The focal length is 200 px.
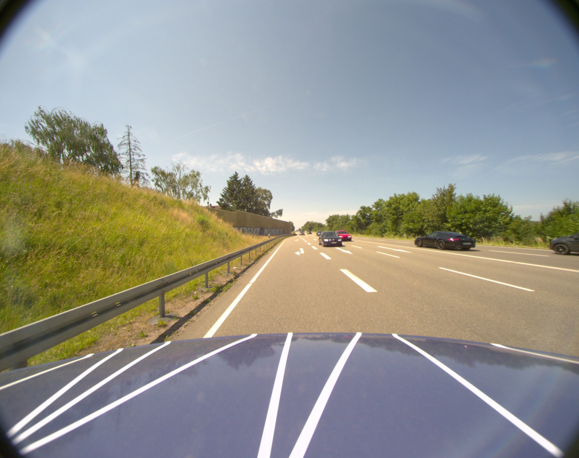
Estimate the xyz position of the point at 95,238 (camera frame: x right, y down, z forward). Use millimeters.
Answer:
(-7006, 257, 7314)

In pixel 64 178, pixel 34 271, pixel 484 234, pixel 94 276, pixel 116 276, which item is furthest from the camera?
pixel 484 234

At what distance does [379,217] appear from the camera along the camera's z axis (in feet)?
167

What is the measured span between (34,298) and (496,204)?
3486 centimetres

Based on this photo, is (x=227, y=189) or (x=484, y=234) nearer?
(x=484, y=234)

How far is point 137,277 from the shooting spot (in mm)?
6168

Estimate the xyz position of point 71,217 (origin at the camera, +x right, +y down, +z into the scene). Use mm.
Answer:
(-8010, -493, 7437)

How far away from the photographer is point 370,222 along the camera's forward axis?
62.2 meters

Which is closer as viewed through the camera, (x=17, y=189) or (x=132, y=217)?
(x=17, y=189)

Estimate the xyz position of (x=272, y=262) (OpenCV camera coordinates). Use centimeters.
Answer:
(-99, 169, 1104)

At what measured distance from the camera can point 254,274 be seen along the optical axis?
806 centimetres

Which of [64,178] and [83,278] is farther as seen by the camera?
[64,178]

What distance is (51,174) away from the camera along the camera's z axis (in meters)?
8.79

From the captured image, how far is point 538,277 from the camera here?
6.53m

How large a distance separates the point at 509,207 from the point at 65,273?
34.8 meters

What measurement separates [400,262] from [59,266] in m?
12.2

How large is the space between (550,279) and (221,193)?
58601 millimetres

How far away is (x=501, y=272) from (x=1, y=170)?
17.4 metres

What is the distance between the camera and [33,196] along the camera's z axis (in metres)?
6.97

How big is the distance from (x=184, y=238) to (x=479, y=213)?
101 ft

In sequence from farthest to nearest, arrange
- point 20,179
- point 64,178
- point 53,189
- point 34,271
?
point 64,178 → point 53,189 → point 20,179 → point 34,271

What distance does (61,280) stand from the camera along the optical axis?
507cm

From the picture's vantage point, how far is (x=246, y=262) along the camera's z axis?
11330 mm
